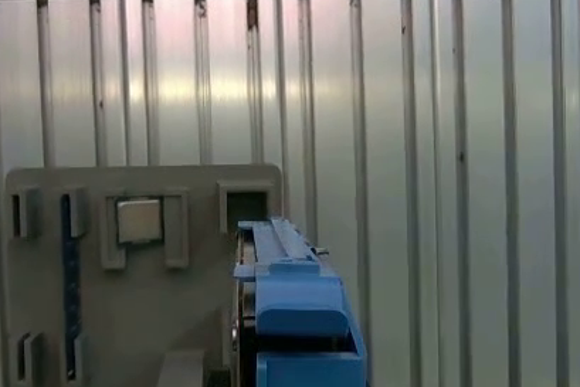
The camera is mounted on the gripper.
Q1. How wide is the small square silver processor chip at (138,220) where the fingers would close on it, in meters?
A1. 0.032 meters

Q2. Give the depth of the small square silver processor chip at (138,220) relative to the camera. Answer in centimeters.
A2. Looks like 41.7 centimeters.

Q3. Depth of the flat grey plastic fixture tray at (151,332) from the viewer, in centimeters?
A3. About 42.9 centimeters.

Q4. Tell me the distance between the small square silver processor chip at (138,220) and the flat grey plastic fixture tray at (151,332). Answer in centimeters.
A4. About 8.7 centimeters, straight-line.

